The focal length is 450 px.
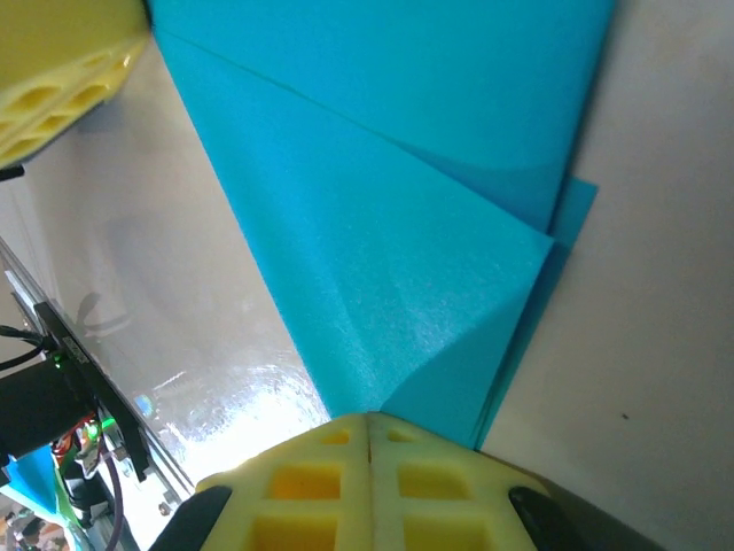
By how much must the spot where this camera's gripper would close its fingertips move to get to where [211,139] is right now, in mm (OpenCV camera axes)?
(-35, -64, 5)

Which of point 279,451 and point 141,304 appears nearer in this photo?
point 279,451

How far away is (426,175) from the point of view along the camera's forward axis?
2.46 inches

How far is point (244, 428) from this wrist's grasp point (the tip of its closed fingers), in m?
0.075

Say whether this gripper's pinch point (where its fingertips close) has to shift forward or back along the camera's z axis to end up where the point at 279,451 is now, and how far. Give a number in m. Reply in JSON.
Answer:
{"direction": "back", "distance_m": 0.020}

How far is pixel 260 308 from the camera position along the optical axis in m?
0.112

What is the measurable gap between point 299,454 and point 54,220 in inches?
10.01

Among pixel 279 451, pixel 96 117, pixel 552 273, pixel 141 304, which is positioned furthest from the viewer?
pixel 141 304

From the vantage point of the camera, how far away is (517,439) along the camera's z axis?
2.67 inches

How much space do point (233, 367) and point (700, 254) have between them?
0.125m

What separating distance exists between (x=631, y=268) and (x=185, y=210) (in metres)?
0.110

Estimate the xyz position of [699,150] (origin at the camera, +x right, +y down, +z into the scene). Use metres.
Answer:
(0.030, -0.011, 0.040)

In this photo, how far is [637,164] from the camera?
4.4cm

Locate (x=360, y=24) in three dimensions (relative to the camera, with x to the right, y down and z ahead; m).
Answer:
(-0.001, -0.034, 0.061)

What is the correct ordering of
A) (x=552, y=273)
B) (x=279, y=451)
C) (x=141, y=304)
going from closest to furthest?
(x=552, y=273) < (x=279, y=451) < (x=141, y=304)

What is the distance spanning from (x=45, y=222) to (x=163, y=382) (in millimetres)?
149

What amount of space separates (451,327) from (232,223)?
6.2 centimetres

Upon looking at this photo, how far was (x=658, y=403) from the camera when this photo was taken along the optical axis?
0.167 feet

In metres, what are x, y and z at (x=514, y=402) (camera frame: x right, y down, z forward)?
(0.022, 0.018, 0.065)

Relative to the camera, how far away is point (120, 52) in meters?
0.096

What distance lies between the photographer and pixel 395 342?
0.080 m

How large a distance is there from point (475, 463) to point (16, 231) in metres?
0.459

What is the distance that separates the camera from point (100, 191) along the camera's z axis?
0.565 ft

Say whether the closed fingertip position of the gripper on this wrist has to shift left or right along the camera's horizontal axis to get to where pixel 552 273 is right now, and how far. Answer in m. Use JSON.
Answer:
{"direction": "right", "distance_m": 0.021}

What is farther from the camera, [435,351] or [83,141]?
[83,141]

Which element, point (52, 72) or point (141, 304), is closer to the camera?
point (52, 72)

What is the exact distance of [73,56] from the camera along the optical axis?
0.292 ft
